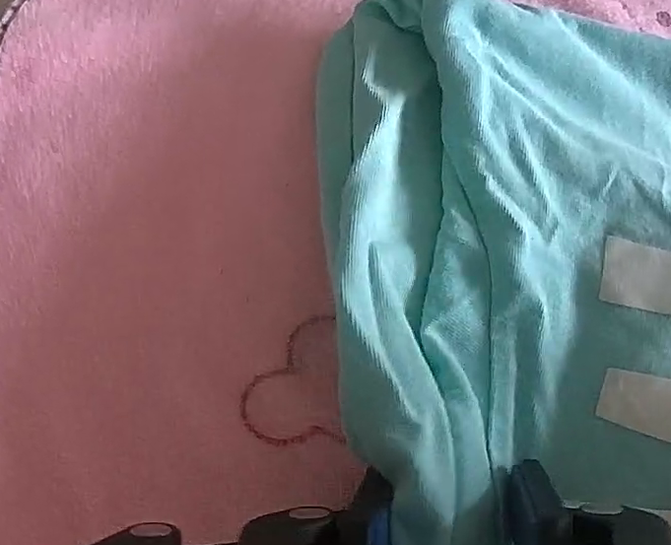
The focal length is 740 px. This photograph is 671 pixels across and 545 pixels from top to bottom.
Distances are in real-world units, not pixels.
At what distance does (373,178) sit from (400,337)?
0.141 ft

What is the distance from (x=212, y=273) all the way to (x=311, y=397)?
40 millimetres

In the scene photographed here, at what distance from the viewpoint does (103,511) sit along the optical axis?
15.9 cm

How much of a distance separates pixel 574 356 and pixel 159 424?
9.8 cm

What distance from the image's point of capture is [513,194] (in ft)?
0.56

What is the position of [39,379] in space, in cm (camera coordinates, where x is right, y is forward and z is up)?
(-7.4, 17.0, -2.5)

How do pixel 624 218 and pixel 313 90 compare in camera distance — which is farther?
pixel 313 90

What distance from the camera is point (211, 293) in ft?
0.59

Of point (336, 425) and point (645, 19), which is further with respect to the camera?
point (645, 19)

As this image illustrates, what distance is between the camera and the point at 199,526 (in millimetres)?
159

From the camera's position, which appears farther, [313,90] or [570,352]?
[313,90]

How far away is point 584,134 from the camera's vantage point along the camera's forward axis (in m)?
0.18

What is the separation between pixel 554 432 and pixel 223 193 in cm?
10.3

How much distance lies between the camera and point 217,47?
209 millimetres

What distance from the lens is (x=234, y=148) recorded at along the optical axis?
19.7cm

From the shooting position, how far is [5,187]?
0.19m

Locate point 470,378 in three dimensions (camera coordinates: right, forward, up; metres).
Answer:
(0.028, 0.152, -0.022)
